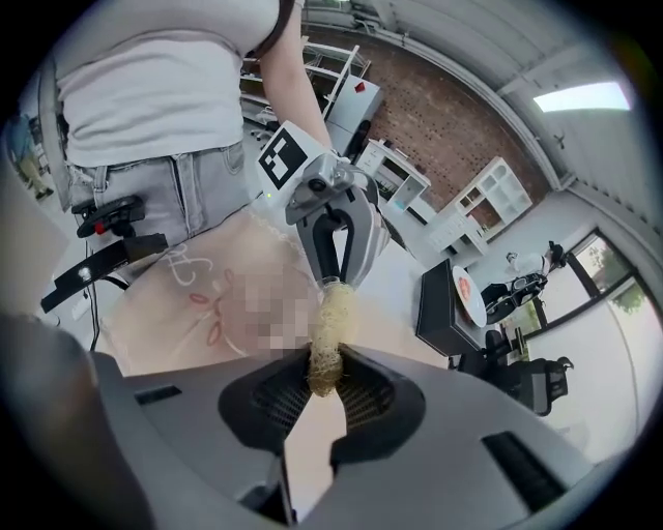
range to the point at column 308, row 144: 138 mm.
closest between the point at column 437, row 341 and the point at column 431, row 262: The point at column 437, row 341.
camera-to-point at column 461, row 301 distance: 268 mm.
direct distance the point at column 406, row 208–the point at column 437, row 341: 3164 mm.
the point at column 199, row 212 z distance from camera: 189 mm.
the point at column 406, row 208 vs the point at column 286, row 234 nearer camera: The point at column 286, row 234.
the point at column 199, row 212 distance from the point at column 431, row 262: 2734 mm.
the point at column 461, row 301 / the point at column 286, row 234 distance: 393 mm.
